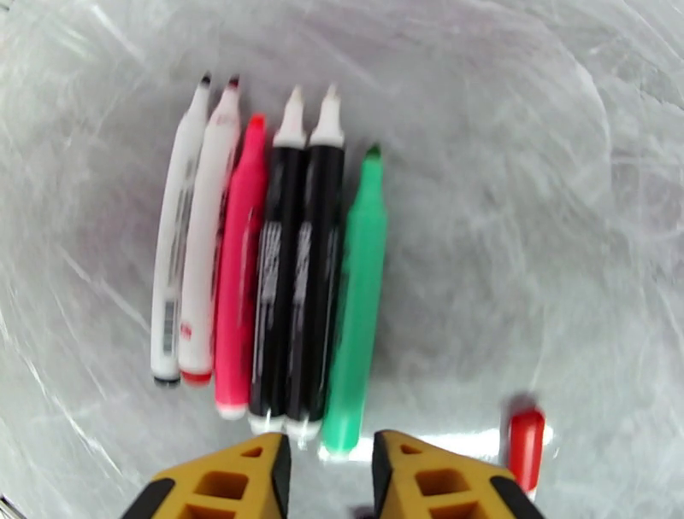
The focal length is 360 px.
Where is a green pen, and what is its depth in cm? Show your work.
Pixel: (367, 220)
Opposite edges: (339, 298), (379, 302)
Span in the image = √((379 - 339)² + (302 - 298)²) = 40 px
Real span ≈ 1.4 cm
Depth = focal length · real span / span in the image = 360 · 1.4 / 40 = 12.6 cm
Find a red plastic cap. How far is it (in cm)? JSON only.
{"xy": [526, 429], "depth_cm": 11.9}
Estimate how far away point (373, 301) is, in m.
0.127
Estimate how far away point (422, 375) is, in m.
0.137
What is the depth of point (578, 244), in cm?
12.7
